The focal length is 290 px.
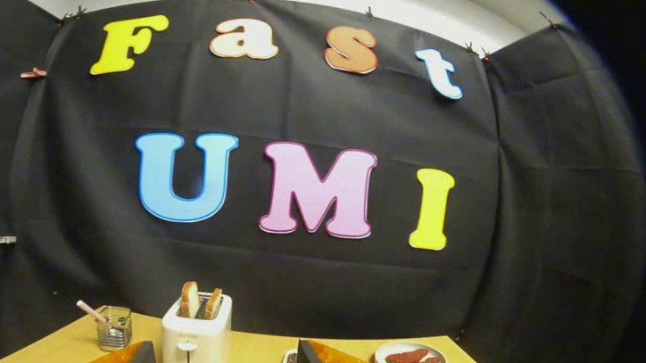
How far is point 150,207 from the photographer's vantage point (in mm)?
735

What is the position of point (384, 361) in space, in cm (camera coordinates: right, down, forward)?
(19.0, 48.1, 58.2)

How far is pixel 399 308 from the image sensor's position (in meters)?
0.91

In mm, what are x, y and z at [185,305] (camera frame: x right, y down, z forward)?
(-254, 271, 463)

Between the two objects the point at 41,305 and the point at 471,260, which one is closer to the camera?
the point at 41,305

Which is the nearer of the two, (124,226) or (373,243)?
(124,226)

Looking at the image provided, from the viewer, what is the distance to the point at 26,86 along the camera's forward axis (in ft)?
2.00

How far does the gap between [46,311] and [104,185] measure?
22.83 inches

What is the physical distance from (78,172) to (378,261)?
1.01 meters

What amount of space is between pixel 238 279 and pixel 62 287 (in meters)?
0.60

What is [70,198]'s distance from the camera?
2.155ft

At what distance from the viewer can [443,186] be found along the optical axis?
1.03 metres

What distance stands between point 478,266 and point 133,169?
1331 millimetres

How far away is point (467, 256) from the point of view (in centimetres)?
102.6

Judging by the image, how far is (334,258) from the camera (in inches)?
33.79

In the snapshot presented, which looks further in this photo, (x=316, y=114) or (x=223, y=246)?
(x=316, y=114)

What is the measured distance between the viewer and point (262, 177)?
2.768 ft
